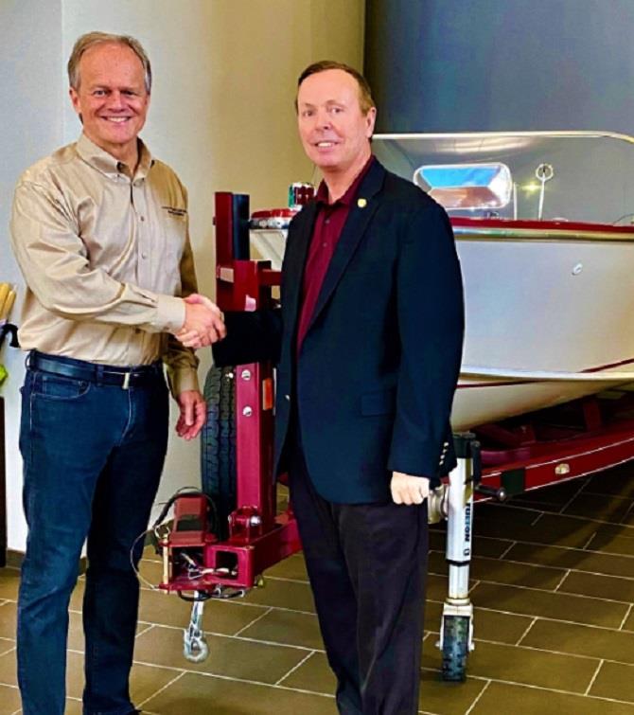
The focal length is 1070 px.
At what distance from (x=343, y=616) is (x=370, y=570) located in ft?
0.79

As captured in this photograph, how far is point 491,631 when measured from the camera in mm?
3467

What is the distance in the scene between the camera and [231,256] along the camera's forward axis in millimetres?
3012

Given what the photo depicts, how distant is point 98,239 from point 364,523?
33.0 inches

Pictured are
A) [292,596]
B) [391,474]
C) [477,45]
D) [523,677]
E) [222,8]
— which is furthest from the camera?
[477,45]

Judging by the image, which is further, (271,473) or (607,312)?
(607,312)

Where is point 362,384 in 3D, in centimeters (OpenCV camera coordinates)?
(9, 6, 217)

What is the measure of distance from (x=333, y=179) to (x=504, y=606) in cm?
201

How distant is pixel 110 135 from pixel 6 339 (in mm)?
1652

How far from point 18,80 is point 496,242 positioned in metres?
1.73

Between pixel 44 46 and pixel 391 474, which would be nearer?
pixel 391 474

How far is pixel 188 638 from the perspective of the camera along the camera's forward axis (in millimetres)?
3084

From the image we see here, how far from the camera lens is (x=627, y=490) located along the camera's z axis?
5.36 meters

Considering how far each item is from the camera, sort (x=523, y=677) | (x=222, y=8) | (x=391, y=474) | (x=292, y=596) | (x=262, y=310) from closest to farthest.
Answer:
(x=391, y=474), (x=262, y=310), (x=523, y=677), (x=292, y=596), (x=222, y=8)

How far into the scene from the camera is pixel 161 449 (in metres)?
2.59

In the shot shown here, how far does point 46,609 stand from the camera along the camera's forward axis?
2.40m

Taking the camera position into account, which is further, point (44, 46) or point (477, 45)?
point (477, 45)

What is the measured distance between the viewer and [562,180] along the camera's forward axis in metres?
4.26

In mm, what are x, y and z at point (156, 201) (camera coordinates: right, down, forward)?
(-370, -360, 2469)

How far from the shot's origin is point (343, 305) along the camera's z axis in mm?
2152

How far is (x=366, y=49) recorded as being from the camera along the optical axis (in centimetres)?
614

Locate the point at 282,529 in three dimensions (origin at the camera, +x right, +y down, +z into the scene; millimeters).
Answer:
(-97, 481, 2992)

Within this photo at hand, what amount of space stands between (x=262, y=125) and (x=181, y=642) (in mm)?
2539
